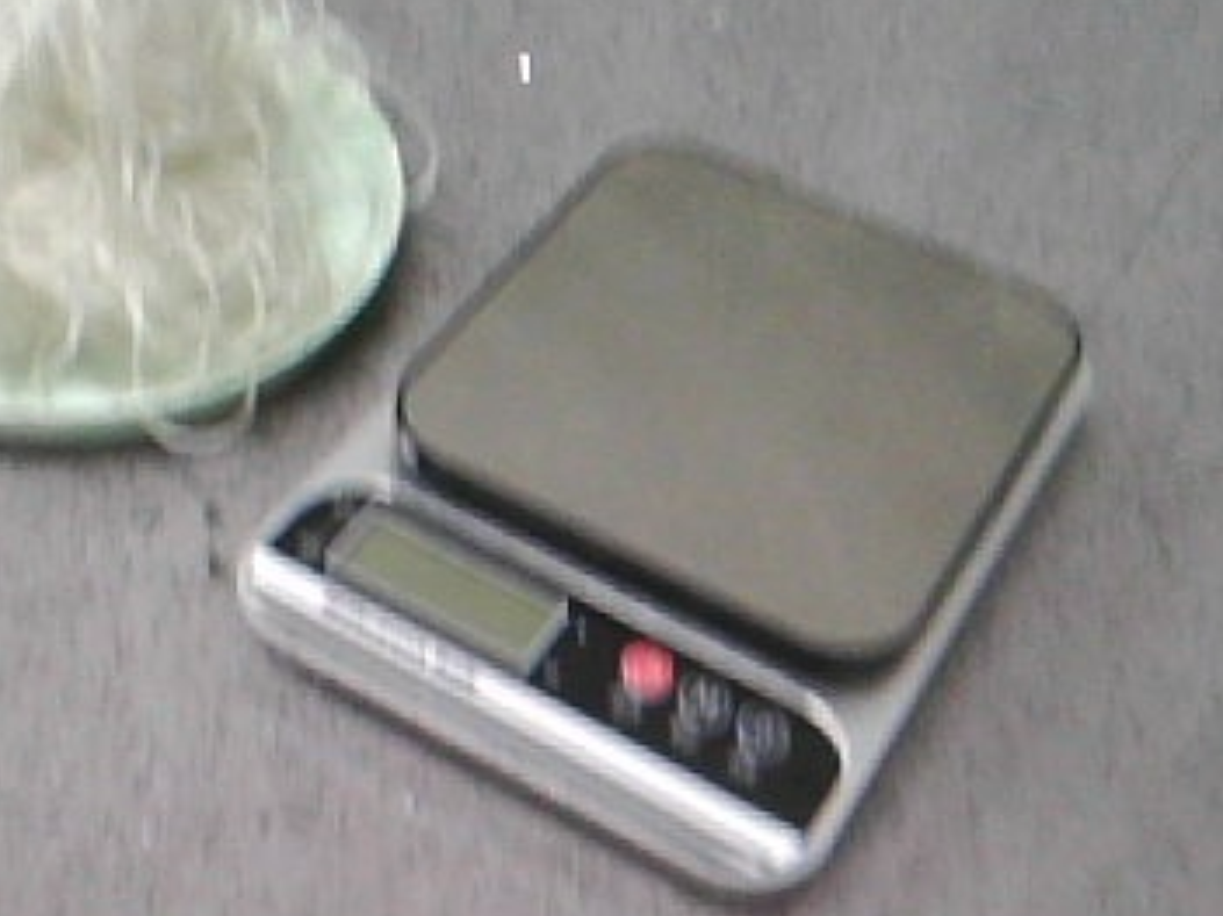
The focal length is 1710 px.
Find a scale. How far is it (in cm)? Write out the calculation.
Pixel: (670, 527)
Opposite edges: (432, 341), (949, 637)
Size in pixels = sqrt((949 - 432)^2 + (637 - 341)^2) = 596 px
Real size ≈ 14.2 cm
Distance = focal length * real size / size in pixels = 1710 * 14.2 / 596 = 40.7 cm
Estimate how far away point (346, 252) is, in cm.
46.1
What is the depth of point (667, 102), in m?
0.546
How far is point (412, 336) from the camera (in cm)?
47.4
